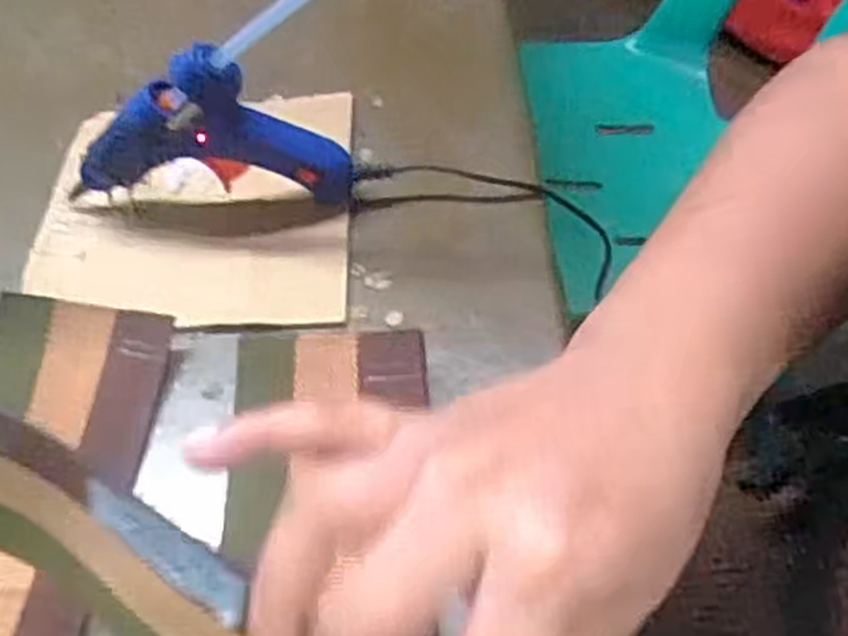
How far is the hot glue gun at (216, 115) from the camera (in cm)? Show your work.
Edge pixels: (80, 162), (357, 173)
Physical size ≈ 13.2 cm
Apparent size = √((357 - 80)² + (173 - 162)²) = 277 px
Focal length ≈ 890 px
Distance from the camera = focal length · physical size / apparent size = 890 · 13.2 / 277 = 42.4 cm
